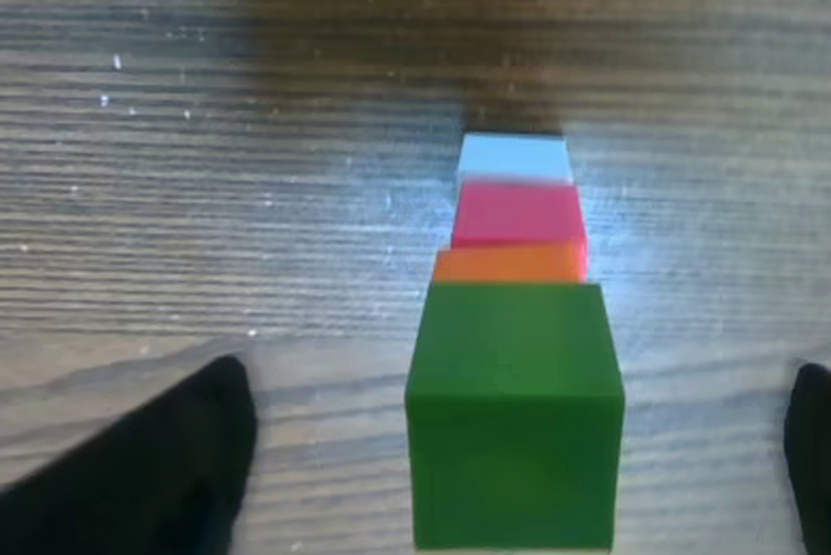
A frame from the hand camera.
Input: From fingertips to the orange cube at pixel (519, 262), what's the distance? Answer in millimeters. Answer in JSON.
Output: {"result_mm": 27}
Input: which closer to fingertip, the red cube at pixel (519, 211) or the green cube at pixel (517, 411)
Answer in JSON.
Output: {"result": "green cube"}
Input: Distance, please: fingertips to the pale cube at pixel (517, 160). Answer in millimeters. Answer in JSON.
Output: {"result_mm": 73}
